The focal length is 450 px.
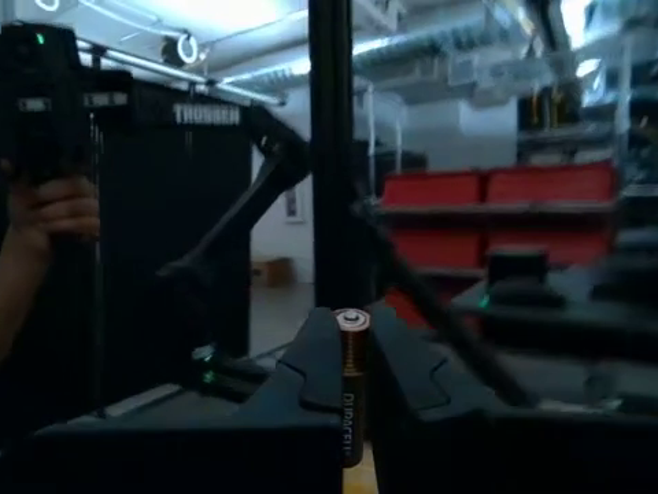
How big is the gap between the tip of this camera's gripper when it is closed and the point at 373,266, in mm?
336

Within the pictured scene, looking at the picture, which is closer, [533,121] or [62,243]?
[62,243]

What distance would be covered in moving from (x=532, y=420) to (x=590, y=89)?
13.853ft

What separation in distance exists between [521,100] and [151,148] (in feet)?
9.870

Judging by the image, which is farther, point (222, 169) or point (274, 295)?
point (274, 295)

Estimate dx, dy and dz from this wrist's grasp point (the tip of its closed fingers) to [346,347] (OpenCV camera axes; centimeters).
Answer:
(0.0, 0.1, -2.0)

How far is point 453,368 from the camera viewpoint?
7.4cm

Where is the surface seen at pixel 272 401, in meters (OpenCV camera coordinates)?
(-0.008, 0.022, 0.062)

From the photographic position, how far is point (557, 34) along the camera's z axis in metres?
3.430

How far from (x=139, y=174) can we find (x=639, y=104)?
11.593 ft

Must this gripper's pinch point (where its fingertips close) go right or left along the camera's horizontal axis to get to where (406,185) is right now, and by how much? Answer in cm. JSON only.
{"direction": "right", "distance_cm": 41.0}

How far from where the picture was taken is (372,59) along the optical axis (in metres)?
4.009

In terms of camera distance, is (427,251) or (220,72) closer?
(427,251)

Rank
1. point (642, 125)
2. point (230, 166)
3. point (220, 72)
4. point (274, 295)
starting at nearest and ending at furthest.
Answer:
1. point (230, 166)
2. point (642, 125)
3. point (220, 72)
4. point (274, 295)

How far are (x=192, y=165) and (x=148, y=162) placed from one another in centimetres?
27.8

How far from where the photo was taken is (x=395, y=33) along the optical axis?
3681mm

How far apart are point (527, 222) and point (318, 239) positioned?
6.241 feet

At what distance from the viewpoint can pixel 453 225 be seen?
2363 mm

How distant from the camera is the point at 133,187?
2111mm

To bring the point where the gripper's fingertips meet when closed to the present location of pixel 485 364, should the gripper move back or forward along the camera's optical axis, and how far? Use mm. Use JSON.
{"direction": "forward", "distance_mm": 290}

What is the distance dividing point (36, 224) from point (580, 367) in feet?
2.455

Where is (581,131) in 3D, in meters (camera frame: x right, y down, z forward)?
(1.955, -0.898, 3.577)

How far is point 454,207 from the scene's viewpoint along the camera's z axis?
7.659 ft

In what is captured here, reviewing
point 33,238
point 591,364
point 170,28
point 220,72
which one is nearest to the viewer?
point 33,238

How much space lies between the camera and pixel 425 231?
2436mm

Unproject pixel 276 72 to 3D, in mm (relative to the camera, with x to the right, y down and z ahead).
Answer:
(-534, -1746, 4442)

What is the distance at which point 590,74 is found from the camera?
11.660 feet
